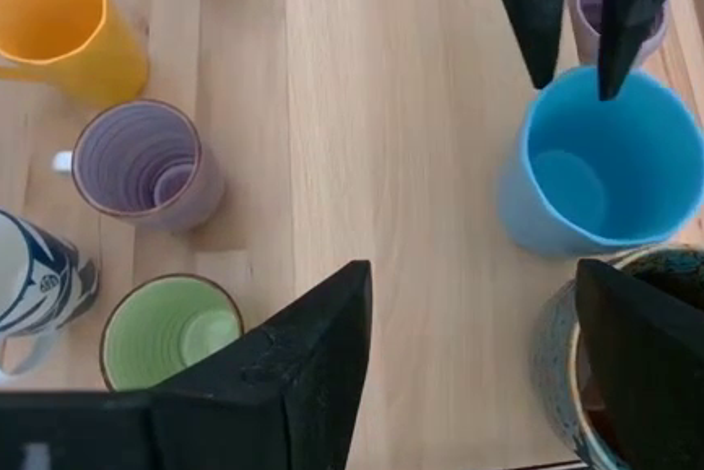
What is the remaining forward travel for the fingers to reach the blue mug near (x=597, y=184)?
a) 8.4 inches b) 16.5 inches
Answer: a
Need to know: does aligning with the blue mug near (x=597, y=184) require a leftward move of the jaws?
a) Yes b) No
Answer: b
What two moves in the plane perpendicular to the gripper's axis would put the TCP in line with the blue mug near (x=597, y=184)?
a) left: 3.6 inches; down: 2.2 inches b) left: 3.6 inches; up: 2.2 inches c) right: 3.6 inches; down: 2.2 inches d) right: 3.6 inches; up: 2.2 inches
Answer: c
